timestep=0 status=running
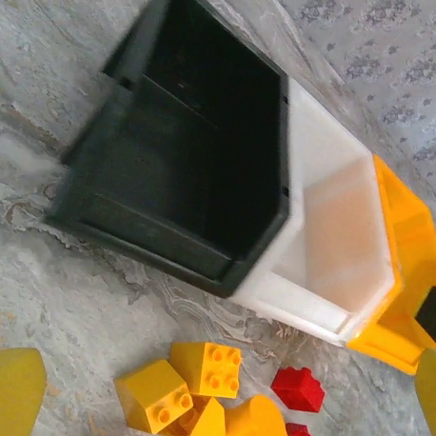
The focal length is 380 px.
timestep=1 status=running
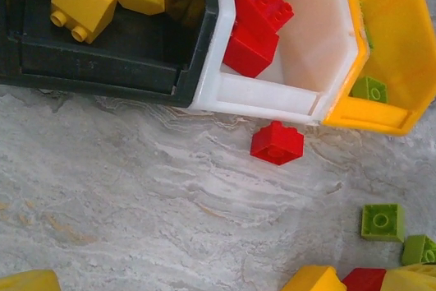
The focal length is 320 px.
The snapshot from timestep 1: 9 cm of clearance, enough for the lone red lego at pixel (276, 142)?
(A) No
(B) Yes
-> B
